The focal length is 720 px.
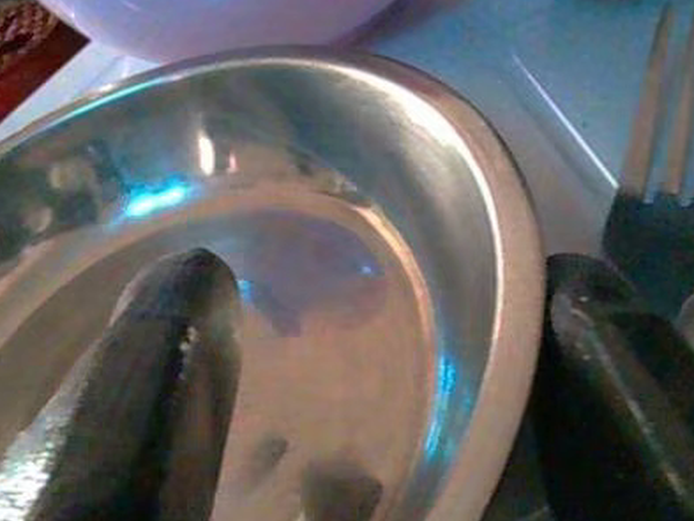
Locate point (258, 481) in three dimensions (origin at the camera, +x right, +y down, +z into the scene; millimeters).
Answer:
(-15, 38, 123)

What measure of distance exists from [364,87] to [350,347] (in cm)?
4.9

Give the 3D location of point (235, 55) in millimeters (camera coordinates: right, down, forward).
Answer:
(-25, -47, 162)

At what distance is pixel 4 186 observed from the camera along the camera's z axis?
0.560 feet

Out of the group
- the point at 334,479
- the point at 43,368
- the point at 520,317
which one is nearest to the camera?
the point at 520,317

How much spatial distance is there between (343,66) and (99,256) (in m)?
0.080

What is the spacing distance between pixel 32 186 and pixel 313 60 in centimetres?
7.7

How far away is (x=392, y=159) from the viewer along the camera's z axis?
0.135 meters

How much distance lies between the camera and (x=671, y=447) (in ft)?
0.209

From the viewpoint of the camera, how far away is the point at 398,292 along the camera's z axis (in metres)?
0.134

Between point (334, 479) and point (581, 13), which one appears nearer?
point (334, 479)

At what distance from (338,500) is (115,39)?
11.9cm

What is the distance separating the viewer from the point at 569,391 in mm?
79

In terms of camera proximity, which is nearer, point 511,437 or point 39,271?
point 511,437

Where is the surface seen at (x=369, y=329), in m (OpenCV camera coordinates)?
(0.004, 0.013, 0.133)

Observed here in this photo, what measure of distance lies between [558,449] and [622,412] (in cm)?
1.7

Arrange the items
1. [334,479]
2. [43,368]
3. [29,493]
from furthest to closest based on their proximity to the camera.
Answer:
[43,368], [334,479], [29,493]

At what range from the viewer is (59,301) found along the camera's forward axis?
0.172 m

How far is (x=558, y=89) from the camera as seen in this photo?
150 millimetres

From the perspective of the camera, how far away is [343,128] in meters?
0.145

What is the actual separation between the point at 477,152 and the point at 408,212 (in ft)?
0.084

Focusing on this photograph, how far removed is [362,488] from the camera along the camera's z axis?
11.4 centimetres

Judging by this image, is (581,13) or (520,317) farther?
(581,13)
